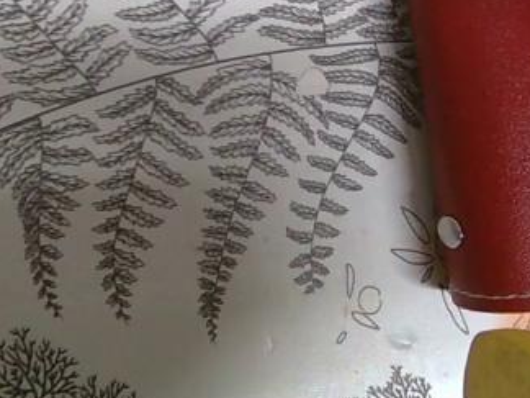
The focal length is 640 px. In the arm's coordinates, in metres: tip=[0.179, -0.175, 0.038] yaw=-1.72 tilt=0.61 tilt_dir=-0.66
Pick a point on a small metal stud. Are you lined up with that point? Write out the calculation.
Small metal stud: at (449, 228)
Going straight down, the gripper lands at: (150, 316)
Gap right in the picture ≈ 0.060 m
Gap up in the picture ≈ 0.014 m
Picture right, in the arm's axes = (cos(yaw), sin(yaw)) = (cos(-1.72), sin(-1.72)) = (-0.149, -0.989)
Picture up, in the arm's axes = (-sin(yaw), cos(yaw)) = (0.989, -0.149)
Move = gap right · picture right + gap up · picture up = 0.060 · (-0.149, -0.989) + 0.014 · (0.989, -0.149) = (0.005, -0.061) m
Target = tip + move = (0.179, -0.175) + (0.005, -0.061) = (0.184, -0.236) m
Length of the move = √(0.005² + (-0.061)²) = 0.061 m
Lined up (within 0.02 m)? 0.061 ≥ 0.02, so no
